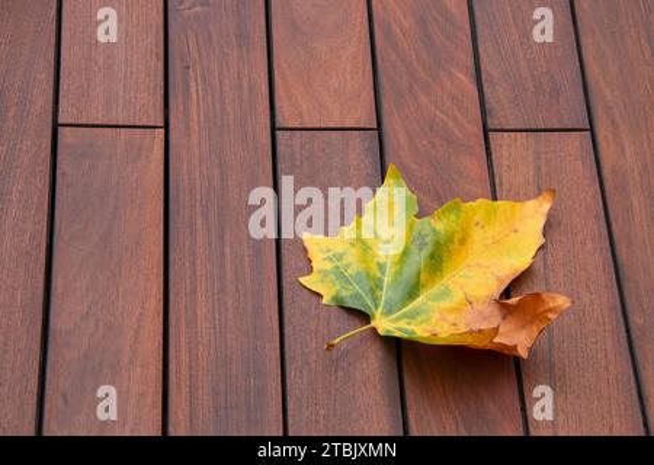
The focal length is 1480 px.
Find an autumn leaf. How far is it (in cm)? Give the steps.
Pixel: (436, 271)
Endpoints: (308, 253), (570, 302)
Apparent size = √((570 − 308)² + (302 − 253)²) = 267 px
Real size ≈ 20.5 cm
Distance from the camera = focal length × real size / apparent size = 1480 × 20.5 / 267 = 113.6 cm
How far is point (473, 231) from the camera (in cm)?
114.8
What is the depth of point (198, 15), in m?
1.297
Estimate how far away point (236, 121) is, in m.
1.239
